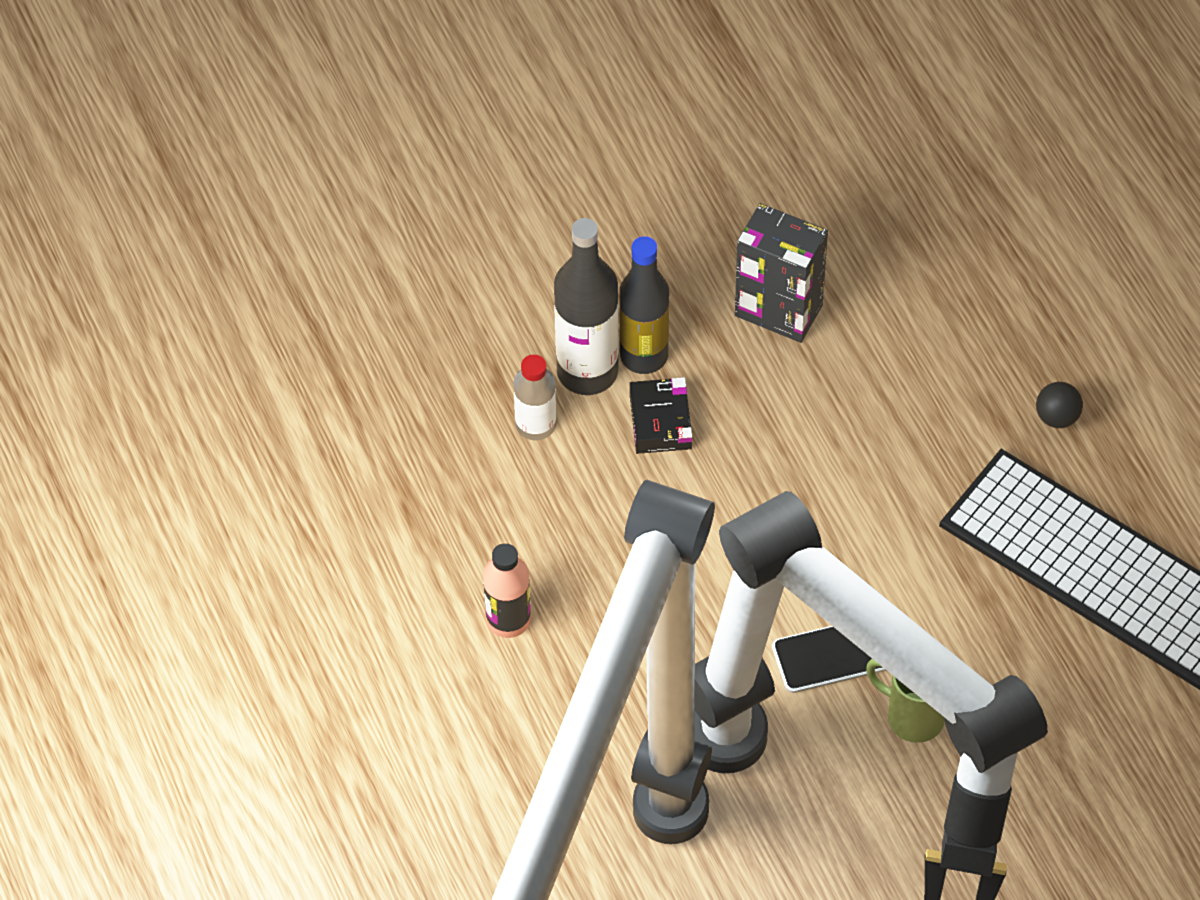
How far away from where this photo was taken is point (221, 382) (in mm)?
4907

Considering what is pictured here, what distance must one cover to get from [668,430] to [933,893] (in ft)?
2.62

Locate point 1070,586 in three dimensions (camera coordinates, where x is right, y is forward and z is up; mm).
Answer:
(555, 4727, -161)

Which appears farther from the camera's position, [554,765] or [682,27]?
[682,27]

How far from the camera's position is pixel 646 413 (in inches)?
190.59

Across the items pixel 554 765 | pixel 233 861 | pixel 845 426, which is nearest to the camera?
pixel 554 765

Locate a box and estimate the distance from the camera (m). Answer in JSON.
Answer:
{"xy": [780, 272], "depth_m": 4.824}

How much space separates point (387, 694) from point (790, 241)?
729mm

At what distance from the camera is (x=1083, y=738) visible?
4640 mm

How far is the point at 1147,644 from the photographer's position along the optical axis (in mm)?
4688

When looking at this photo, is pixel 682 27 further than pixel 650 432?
Yes

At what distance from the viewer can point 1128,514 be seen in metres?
4.80

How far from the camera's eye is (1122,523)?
4.78 m

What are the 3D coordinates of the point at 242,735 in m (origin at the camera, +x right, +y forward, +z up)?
(-0.415, 4.650, -0.331)

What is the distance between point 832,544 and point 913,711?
0.29 meters

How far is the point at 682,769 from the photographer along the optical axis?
14.616 ft

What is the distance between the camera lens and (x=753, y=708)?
462.4 centimetres

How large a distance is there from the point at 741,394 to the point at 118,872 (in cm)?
96.4
